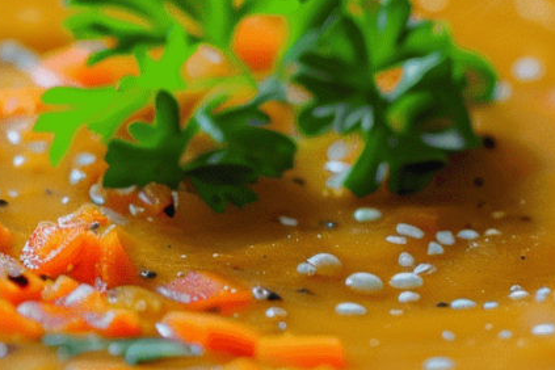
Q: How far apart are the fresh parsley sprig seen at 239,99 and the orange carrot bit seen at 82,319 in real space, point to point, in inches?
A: around 2.2 in
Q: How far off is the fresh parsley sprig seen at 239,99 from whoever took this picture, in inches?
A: around 10.4 in
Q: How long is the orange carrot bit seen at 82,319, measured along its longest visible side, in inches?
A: around 0.4 in
